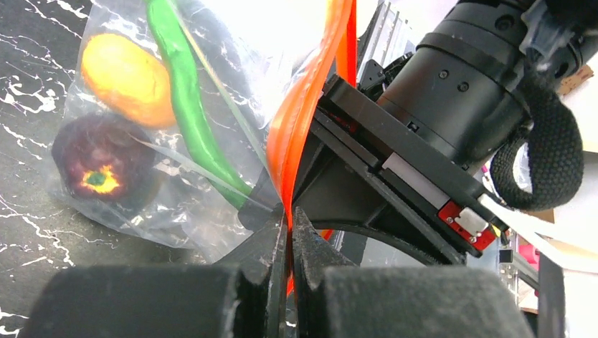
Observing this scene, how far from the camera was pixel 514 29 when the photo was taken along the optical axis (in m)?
0.112

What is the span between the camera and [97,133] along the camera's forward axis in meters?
0.313

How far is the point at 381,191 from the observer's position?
4.96 inches

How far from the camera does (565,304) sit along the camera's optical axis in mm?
102

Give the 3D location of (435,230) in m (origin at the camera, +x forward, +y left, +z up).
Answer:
(0.121, -0.053, -0.024)

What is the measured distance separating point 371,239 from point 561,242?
0.411 m

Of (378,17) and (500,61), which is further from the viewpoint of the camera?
(378,17)

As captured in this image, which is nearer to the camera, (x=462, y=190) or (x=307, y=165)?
(x=462, y=190)

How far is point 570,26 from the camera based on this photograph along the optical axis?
0.346ft

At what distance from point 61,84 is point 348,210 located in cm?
34.4

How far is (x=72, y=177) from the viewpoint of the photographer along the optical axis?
30.2 cm

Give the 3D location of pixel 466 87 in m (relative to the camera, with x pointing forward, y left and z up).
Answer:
(0.121, -0.065, 0.032)

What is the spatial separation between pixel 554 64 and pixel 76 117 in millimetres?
383

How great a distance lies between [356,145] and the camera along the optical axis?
135mm

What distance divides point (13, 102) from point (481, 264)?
0.806m

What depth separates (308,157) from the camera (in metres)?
0.158

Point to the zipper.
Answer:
(303, 126)

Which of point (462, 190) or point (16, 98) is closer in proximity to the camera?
point (462, 190)
